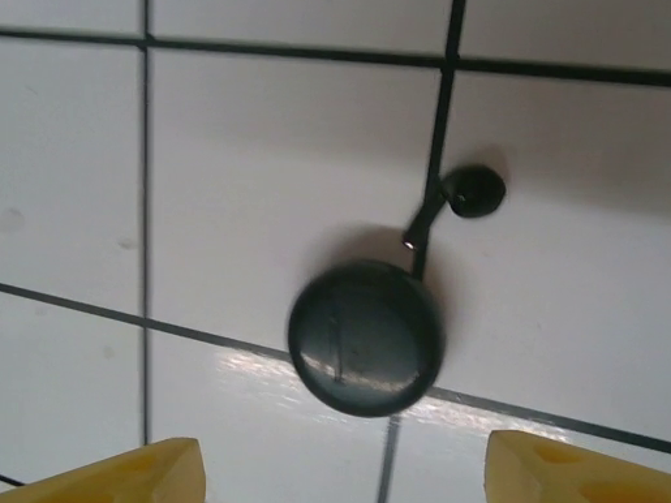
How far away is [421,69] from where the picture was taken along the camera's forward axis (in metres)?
0.148

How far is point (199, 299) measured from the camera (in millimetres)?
186

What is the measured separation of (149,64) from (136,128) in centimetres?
2.2

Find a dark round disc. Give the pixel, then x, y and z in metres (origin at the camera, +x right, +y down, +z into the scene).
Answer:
[366,335], at (0.009, 0.025, 0.150)

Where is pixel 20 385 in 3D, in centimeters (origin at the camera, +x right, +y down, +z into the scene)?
(-14.1, 5.9, 22.4)

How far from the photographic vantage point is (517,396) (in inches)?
6.24

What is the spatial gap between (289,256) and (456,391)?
7.0 centimetres

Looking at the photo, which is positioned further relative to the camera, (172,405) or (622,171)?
(172,405)

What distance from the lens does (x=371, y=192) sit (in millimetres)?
159

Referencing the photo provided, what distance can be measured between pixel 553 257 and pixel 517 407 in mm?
49

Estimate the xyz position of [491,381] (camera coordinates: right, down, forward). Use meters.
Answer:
(0.049, 0.041, 0.160)

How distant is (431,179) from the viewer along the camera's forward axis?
0.502 feet

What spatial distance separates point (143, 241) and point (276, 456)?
9.4 cm

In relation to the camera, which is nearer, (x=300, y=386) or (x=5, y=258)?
(x=300, y=386)

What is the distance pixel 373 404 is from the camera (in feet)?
0.504

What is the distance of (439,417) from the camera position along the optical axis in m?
0.168

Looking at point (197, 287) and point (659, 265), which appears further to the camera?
point (197, 287)

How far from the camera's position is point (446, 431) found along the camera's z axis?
0.168 meters
